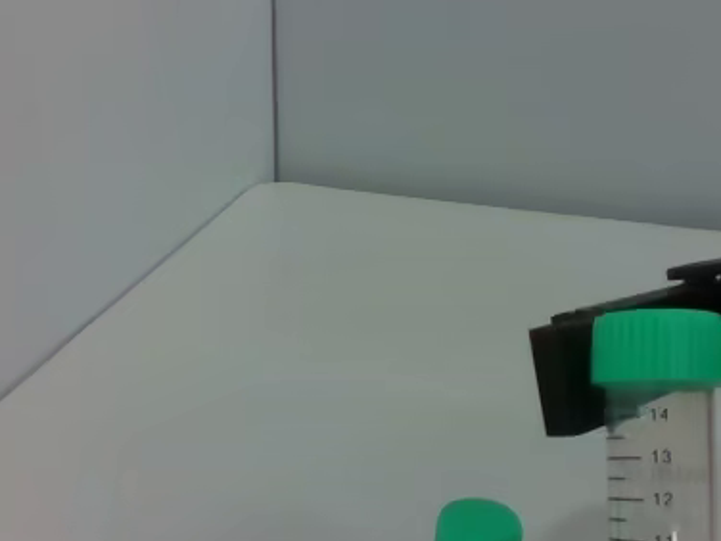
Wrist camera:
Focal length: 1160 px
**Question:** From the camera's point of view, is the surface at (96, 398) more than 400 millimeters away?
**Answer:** Yes.

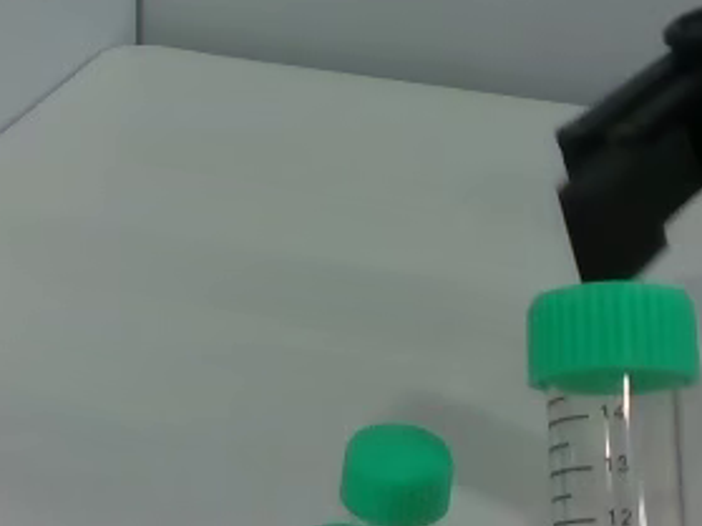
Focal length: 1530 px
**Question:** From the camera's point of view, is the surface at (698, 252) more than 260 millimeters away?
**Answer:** Yes.

